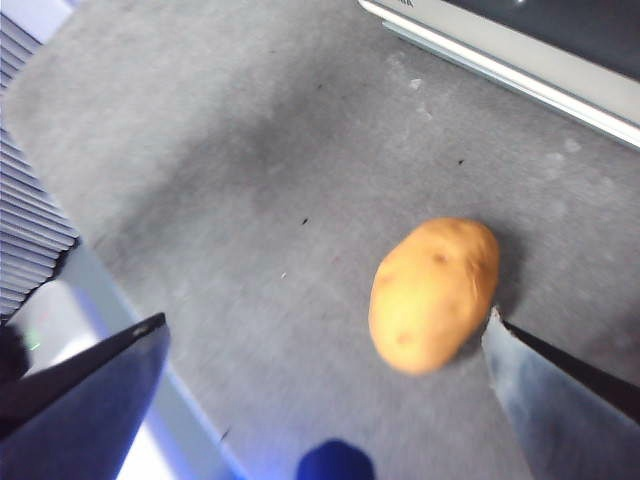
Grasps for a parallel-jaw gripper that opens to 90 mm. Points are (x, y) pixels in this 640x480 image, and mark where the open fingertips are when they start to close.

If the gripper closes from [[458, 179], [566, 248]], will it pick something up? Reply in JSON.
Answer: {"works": false, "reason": "misses"}

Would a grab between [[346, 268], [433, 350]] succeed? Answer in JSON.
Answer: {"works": false, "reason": "finger_hits_object"}

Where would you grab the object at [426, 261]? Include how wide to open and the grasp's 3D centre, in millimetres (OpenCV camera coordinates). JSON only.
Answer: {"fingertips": [[382, 250], [493, 343]], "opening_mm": 85, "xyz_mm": [63, 33, 268]}

